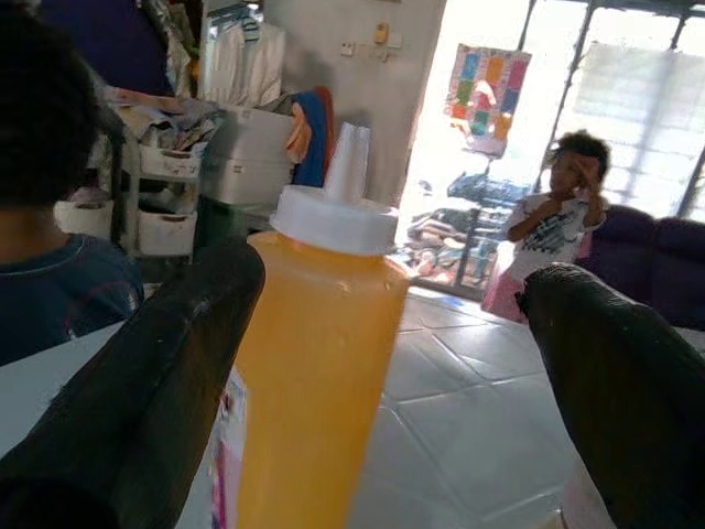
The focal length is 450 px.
distance from camera to pixel (279,403) in m?
Answer: 0.143 m.
Estimate the camera's range to the bottle. (Unit: m)
Answer: 0.139 m.
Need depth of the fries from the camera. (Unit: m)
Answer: Not in this picture.
ok so pixel (427,476) and pixel (474,324), which one is further away from the camera in this shot
Answer: Pixel (474,324).
